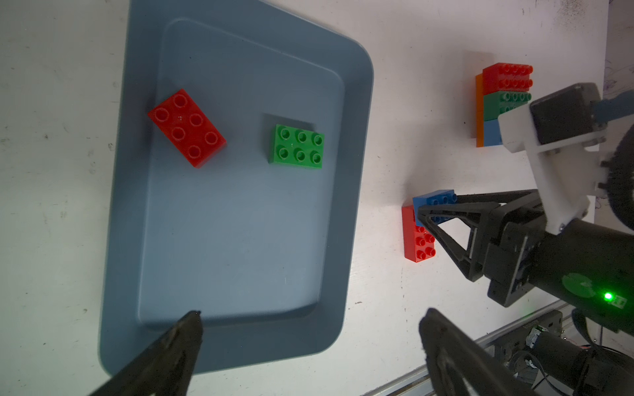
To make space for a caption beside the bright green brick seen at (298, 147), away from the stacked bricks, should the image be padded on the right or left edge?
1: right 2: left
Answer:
2
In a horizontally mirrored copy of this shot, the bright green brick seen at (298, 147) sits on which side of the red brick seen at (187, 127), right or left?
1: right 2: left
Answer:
2
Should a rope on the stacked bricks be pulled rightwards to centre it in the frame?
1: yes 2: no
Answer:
2
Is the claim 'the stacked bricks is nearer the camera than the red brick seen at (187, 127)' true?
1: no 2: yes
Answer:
1
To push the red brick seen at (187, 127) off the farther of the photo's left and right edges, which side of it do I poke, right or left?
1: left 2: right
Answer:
1
